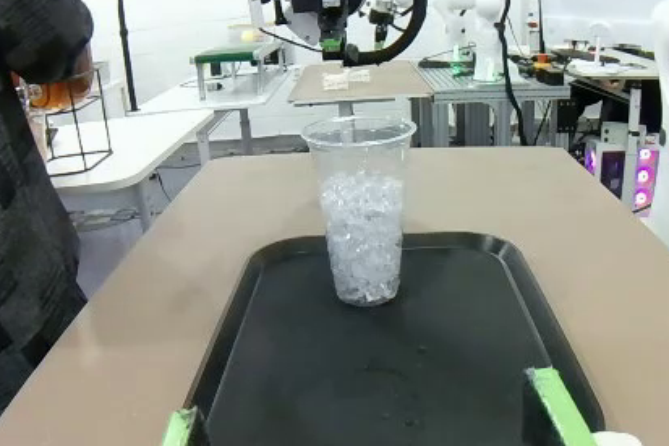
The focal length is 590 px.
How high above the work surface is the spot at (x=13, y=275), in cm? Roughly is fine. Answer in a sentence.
It's 4 centimeters up.
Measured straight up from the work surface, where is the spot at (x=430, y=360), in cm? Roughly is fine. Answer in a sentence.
It's 0 centimeters up.
